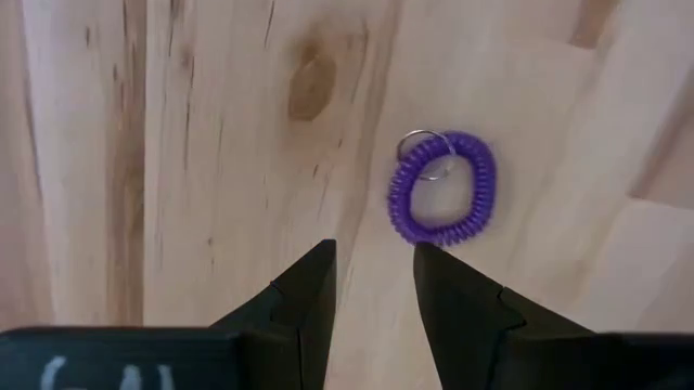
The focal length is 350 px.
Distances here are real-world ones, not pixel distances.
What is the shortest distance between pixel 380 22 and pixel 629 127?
0.119m

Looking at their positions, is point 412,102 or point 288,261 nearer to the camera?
point 412,102

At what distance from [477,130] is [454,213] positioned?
0.038 meters

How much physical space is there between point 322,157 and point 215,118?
0.047 m

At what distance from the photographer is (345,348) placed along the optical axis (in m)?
0.187

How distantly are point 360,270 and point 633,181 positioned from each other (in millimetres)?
135

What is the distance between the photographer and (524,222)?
0.167m

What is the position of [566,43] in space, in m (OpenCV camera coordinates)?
(0.088, -0.063, 0.141)

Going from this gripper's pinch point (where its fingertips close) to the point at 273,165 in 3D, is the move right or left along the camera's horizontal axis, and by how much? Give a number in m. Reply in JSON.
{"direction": "left", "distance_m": 0.043}

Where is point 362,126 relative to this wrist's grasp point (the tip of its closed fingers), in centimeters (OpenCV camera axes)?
(-0.5, -5.0, 4.0)

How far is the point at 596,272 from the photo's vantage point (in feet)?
0.581

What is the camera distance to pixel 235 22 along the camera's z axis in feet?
0.441

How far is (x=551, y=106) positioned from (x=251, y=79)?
0.417 feet

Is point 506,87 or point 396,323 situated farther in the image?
point 396,323

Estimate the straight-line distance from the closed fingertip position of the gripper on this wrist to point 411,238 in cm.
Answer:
5.3

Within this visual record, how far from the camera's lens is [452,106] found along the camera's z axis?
14.8cm

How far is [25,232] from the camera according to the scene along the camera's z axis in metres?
0.159

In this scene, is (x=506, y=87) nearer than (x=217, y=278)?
Yes

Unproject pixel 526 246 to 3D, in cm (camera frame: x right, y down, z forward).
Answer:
(8.6, 2.3, 17.1)

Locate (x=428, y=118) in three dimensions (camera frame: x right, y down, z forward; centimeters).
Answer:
(3.4, -3.4, 14.9)

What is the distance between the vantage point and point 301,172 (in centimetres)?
15.5

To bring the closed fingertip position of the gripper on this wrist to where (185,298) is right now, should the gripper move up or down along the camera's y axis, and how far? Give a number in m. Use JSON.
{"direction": "down", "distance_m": 0.031}

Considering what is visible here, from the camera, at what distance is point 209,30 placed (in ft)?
0.443

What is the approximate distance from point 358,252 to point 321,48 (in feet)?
0.302

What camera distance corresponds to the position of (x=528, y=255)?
0.172m
